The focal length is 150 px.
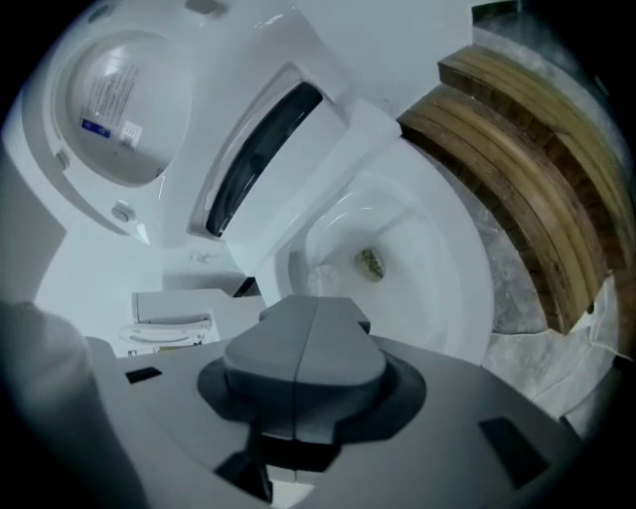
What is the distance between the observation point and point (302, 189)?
8.91 inches

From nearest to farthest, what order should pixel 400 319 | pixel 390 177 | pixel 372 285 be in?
pixel 390 177, pixel 400 319, pixel 372 285

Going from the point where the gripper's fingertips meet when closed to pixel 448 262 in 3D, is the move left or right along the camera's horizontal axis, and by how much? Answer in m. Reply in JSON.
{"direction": "right", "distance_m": 0.178}

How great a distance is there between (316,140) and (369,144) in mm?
75

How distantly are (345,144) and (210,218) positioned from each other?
265 mm

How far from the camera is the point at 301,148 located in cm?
18.1

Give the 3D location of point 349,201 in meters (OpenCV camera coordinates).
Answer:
(0.076, -0.124, 0.315)

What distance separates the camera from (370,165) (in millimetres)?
202

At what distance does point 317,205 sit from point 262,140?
127 millimetres

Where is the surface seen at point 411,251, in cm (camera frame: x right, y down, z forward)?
(20.1, -1.3, 27.9)

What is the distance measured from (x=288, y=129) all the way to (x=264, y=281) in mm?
290

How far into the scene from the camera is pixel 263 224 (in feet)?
0.863

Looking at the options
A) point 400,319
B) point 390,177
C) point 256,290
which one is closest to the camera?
point 390,177

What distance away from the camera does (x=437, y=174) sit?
0.150 metres

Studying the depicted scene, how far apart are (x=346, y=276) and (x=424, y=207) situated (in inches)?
11.23

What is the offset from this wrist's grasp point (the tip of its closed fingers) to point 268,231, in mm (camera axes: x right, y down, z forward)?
(-79, -102, 164)

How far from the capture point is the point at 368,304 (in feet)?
1.211

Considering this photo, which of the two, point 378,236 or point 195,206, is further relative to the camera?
point 378,236

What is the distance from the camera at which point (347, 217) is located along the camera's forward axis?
0.349m

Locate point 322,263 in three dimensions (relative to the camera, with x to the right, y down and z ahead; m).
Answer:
(0.021, 0.018, 0.408)

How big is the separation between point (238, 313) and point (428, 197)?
2.710 ft

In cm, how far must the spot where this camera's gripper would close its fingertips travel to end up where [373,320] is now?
29.8

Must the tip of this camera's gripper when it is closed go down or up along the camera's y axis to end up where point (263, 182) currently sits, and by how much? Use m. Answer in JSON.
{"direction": "up", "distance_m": 0.165}

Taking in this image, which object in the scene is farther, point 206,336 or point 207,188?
point 206,336

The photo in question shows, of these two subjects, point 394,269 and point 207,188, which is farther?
point 394,269

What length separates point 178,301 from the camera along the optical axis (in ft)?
1.619

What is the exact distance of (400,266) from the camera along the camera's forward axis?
0.328 metres
